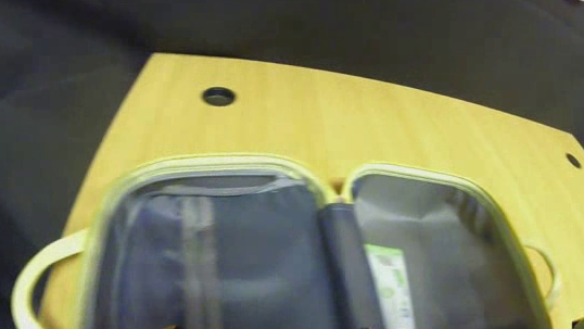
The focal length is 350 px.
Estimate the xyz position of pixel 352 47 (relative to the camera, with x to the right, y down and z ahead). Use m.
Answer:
(0.114, -0.250, 0.610)

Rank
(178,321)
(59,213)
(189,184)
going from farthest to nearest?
(59,213) → (189,184) → (178,321)

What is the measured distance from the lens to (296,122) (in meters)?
0.553

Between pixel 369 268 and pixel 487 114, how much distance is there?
0.671 m

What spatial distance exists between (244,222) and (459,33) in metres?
0.557

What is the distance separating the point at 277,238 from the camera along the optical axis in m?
0.326

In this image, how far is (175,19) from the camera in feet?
1.753

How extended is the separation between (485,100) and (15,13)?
1.018 meters

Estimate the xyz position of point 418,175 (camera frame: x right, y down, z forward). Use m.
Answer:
(0.156, 0.013, 0.409)

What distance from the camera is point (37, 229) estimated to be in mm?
675

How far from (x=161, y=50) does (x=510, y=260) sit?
0.684 metres

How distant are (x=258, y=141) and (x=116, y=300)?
1.052ft

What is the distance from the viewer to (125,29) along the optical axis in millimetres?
541

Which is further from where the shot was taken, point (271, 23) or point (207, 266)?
point (271, 23)

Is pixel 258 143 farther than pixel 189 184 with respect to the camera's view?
Yes

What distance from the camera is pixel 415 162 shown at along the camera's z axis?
1.777 feet

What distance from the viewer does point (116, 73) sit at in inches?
24.14

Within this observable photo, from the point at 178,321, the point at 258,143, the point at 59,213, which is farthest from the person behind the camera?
the point at 59,213

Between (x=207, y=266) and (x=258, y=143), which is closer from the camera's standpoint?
(x=207, y=266)

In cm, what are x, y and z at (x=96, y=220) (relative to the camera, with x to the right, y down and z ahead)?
(-17.1, 5.3, 26.5)

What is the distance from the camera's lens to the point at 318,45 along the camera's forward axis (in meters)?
0.605

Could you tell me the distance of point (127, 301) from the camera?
244 mm

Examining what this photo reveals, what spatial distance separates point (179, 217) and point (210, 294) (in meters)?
0.094
